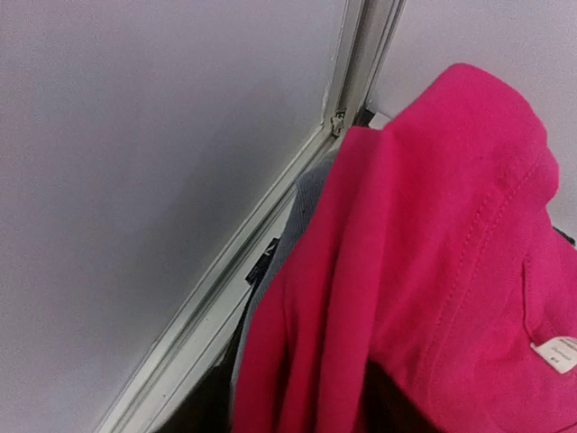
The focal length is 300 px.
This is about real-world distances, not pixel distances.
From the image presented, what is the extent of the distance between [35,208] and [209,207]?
116mm

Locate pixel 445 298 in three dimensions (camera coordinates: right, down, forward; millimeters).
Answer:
(51, 25, 91)

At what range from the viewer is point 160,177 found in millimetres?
125

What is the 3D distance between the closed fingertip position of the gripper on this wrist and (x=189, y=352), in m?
0.164

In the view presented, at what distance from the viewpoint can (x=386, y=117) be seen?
0.865 feet

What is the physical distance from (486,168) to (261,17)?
0.367 feet

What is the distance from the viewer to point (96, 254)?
0.369 ft

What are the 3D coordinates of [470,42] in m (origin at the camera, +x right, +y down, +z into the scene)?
(0.117, -0.120, 0.155)

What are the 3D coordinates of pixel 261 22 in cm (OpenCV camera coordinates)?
(-1.4, -8.7, 11.2)

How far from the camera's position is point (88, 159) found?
0.274 feet

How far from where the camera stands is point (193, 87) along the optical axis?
0.108m

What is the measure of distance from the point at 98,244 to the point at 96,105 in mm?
62

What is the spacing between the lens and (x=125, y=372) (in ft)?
0.652

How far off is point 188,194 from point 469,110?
139 mm

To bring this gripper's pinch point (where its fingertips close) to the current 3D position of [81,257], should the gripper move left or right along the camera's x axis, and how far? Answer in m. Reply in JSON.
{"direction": "left", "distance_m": 0.089}

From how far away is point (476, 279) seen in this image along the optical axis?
96 millimetres

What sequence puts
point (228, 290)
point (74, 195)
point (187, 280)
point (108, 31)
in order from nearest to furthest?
point (108, 31) → point (74, 195) → point (187, 280) → point (228, 290)

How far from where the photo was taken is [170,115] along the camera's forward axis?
0.107 m

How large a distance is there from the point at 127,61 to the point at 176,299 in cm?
18.2

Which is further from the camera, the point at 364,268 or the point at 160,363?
the point at 160,363

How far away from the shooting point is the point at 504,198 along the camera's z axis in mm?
102

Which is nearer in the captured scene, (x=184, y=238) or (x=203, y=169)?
(x=203, y=169)

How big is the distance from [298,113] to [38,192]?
185 mm

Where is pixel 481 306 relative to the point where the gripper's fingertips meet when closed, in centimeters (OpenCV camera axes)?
(7.0, -2.1, 0.5)

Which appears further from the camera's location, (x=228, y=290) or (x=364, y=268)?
(x=228, y=290)

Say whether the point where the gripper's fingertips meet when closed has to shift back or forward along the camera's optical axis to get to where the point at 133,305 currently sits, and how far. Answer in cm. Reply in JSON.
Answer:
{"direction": "forward", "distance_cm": 7.1}

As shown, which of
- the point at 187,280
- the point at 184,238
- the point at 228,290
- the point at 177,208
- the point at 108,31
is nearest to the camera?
the point at 108,31
